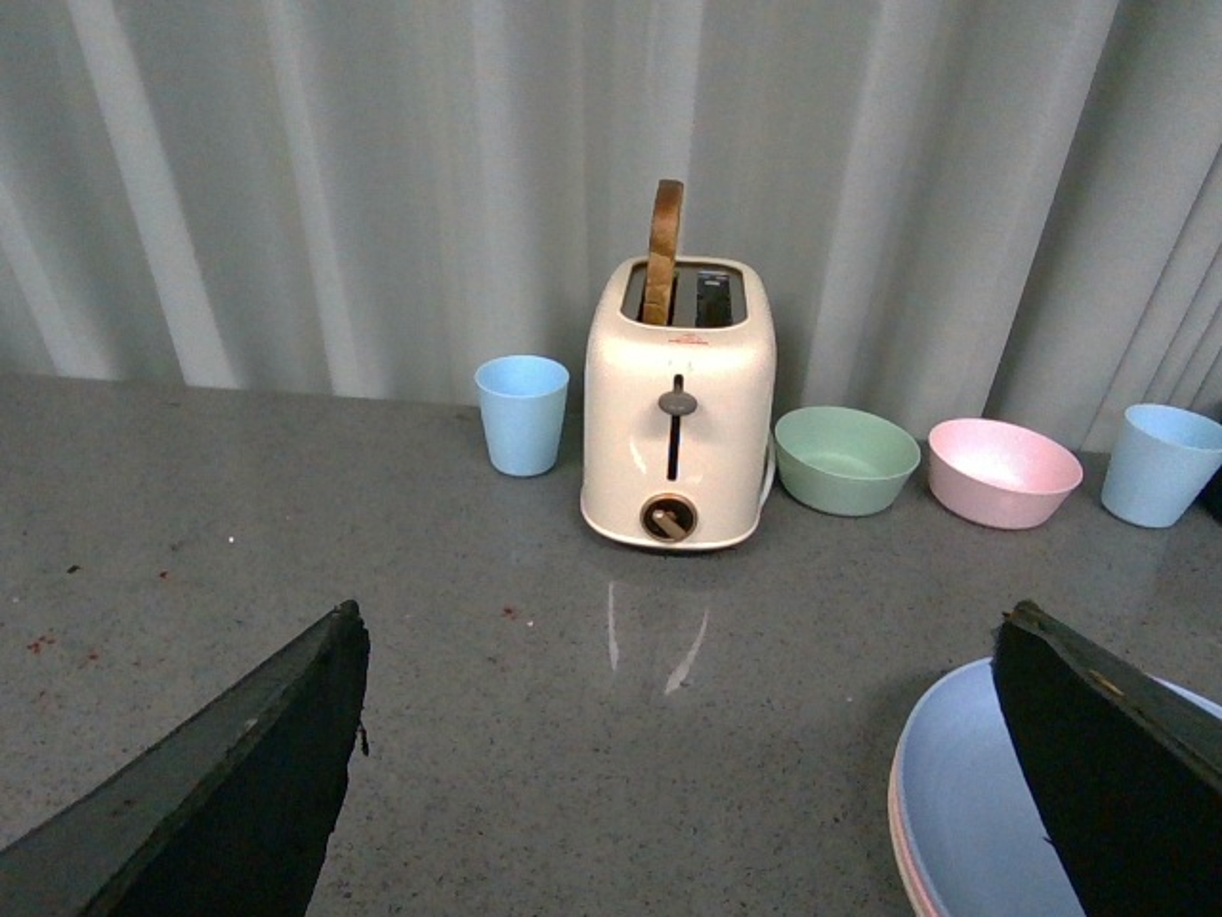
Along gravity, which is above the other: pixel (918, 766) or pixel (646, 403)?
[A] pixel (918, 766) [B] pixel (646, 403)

[B] pixel (646, 403)

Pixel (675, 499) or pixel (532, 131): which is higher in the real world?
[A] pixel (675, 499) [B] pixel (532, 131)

[B] pixel (532, 131)

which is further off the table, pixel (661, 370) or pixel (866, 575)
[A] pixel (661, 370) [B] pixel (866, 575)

[A] pixel (661, 370)

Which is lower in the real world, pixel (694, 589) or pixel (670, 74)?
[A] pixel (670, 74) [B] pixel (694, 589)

[B] pixel (694, 589)

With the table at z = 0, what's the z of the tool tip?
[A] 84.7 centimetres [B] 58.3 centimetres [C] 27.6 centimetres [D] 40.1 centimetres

[C] 27.6 centimetres

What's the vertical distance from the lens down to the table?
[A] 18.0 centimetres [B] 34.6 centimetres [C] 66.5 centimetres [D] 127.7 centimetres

[B] 34.6 centimetres

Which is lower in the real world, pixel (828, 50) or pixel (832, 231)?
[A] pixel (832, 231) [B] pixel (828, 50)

[A] pixel (832, 231)

